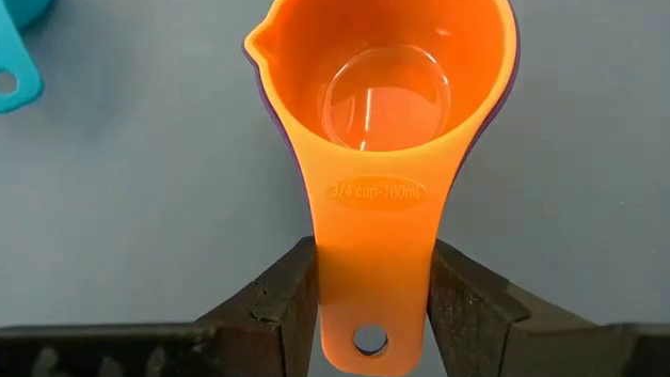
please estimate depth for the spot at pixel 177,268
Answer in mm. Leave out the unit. 153
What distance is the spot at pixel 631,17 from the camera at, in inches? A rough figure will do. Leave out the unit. 8
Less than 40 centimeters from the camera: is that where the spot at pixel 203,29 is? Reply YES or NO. YES
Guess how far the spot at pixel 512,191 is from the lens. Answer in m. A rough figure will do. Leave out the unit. 0.16
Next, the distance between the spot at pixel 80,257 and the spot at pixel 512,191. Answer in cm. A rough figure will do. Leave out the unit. 20
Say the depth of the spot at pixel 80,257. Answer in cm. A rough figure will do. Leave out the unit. 16
